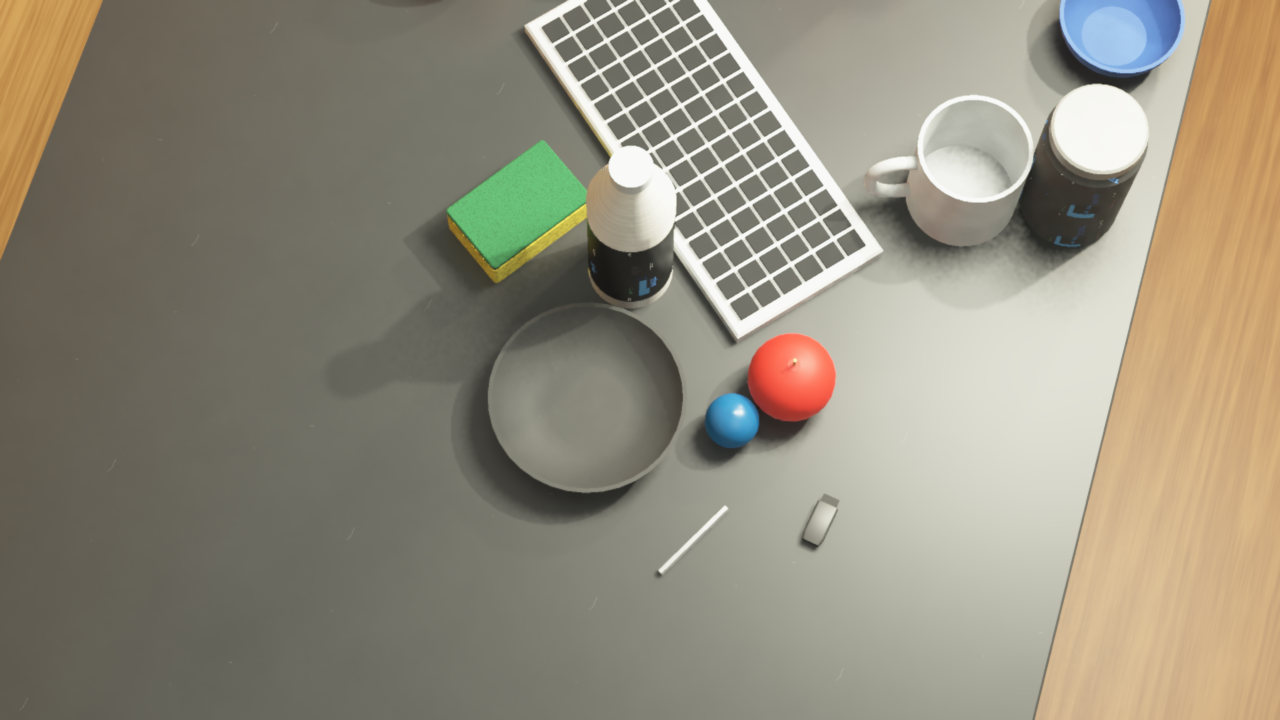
Question: Report the point-to-point distance between the keyboard located at (712,151) and the jar located at (1084,165). Report lengths in meters.
Answer: 0.3 m.

Question: Find which of the bowl located at (587,397) and pixel (1196,545) lies farther from the camera.
Answer: Pixel (1196,545).

Question: How far is the keyboard located at (712,151) from me, looking through this camera? Report lengths in meters.
Answer: 2.0 m.

Question: Is the jar located at (1084,165) farther from the camera than pixel (1175,176), or is it the other way around?
Answer: Pixel (1175,176).

Question: Roughly how far is pixel (1011,77) from pixel (870,257) in the actual scene? Report lengths in meters.
Answer: 0.2 m.

